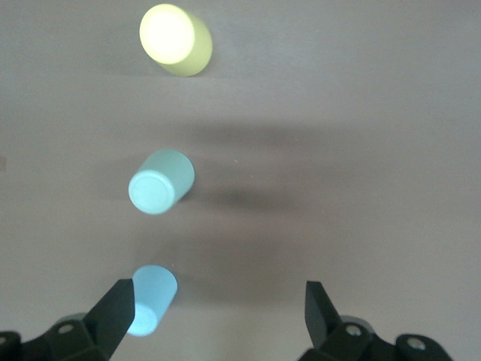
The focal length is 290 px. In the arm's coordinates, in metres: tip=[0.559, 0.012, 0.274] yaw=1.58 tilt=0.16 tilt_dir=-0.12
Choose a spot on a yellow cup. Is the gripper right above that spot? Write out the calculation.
Yellow cup: at (176, 37)
Going straight down, the gripper lands at: (236, 171)
Offset right in the picture ≈ -0.056 m
Offset up in the picture ≈ 0.164 m
Picture right, in the arm's axes = (cos(yaw), sin(yaw)) = (cos(1.58), sin(1.58)) = (-0.009, 1.000)
Picture up, in the arm's axes = (-sin(yaw), cos(yaw)) = (-1.000, -0.009)
Move = offset right × picture right + offset up × picture up = -0.056 × (-0.009, 1.000) + 0.164 × (-1.000, -0.009) = (-0.163, -0.057) m
Target = tip + move = (0.559, 0.012) + (-0.163, -0.057) = (0.396, -0.045) m
Length of the move = √((-0.163)² + (-0.057)²) = 0.173 m
Lined up (within 0.02 m)? 0.173 ≥ 0.02, so no
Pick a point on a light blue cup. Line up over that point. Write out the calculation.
Light blue cup: at (154, 282)
Going straight down, the gripper lands at: (236, 171)
Offset right in the picture ≈ -0.130 m
Offset up in the picture ≈ -0.167 m
Picture right, in the arm's axes = (cos(yaw), sin(yaw)) = (cos(1.58), sin(1.58)) = (-0.009, 1.000)
Picture up, in the arm's axes = (-sin(yaw), cos(yaw)) = (-1.000, -0.009)
Move = offset right × picture right + offset up × picture up = -0.130 × (-0.009, 1.000) + (-0.167) × (-1.000, -0.009) = (0.168, -0.128) m
Target = tip + move = (0.559, 0.012) + (0.168, -0.128) = (0.727, -0.116) m
Length of the move = √(0.168² + (-0.128)²) = 0.211 m
Lined up to begin with (within 0.02 m)? 0.211 ≥ 0.02, so no
